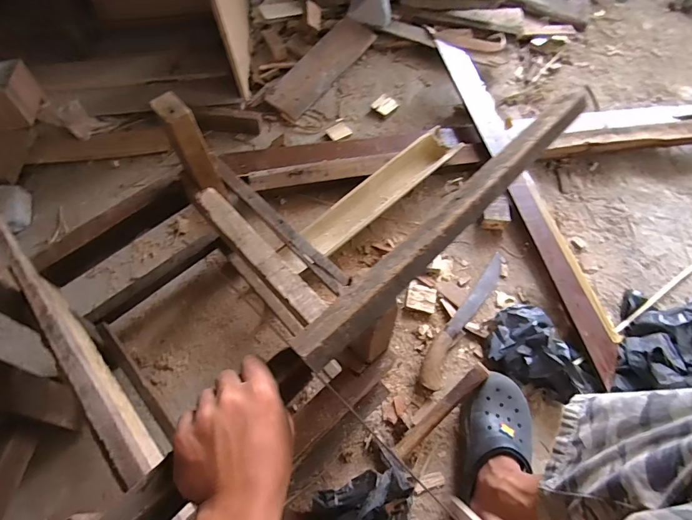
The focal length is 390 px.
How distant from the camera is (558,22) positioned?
1.27 metres

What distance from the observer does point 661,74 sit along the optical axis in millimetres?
1195

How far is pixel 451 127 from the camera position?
108.3 centimetres

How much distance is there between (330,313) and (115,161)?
3.271 ft

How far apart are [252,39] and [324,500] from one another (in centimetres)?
133.2

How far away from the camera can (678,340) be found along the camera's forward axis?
0.78m

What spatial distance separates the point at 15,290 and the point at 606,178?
1.28 metres

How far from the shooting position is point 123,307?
77.8 cm

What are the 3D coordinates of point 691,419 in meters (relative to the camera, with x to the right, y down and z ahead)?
(0.353, 0.162, 0.402)

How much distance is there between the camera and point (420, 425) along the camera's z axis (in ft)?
2.32

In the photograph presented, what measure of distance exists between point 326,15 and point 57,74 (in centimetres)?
84.1

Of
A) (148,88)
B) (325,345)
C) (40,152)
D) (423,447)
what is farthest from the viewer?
(148,88)

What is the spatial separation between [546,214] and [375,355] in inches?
25.91

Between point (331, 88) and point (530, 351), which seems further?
point (331, 88)

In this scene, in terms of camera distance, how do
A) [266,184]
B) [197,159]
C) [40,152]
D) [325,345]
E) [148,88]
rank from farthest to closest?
[148,88], [40,152], [266,184], [197,159], [325,345]

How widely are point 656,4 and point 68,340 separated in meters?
1.95

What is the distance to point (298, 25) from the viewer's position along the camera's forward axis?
126.0cm

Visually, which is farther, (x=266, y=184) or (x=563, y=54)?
(x=563, y=54)

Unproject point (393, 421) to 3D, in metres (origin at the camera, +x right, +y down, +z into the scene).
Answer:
(0.088, 0.301, 0.733)

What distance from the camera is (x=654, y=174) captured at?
106.2cm

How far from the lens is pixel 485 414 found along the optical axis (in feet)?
2.24

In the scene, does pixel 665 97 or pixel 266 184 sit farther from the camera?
pixel 665 97

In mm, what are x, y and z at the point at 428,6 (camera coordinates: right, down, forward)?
(259, -800, 1243)
